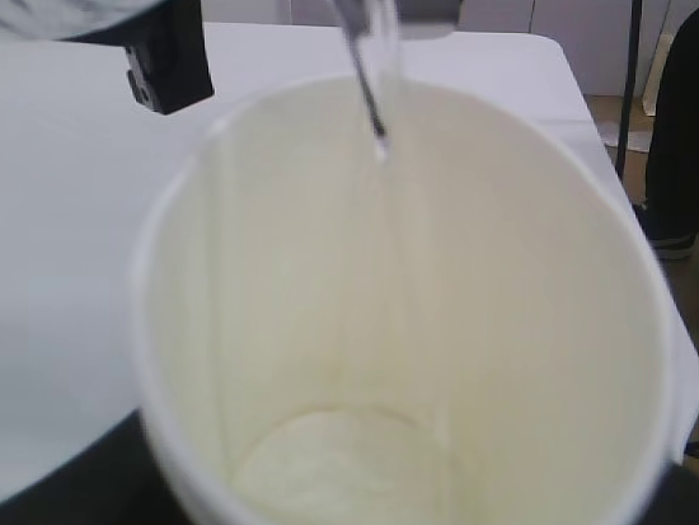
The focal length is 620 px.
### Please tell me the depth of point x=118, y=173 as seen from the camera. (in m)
0.362

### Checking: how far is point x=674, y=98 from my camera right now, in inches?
46.4

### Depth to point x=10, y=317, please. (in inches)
10.7

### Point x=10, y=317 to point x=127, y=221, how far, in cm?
7.6

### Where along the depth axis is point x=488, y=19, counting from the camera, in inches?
72.0

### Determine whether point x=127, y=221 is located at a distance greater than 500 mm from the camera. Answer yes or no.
No

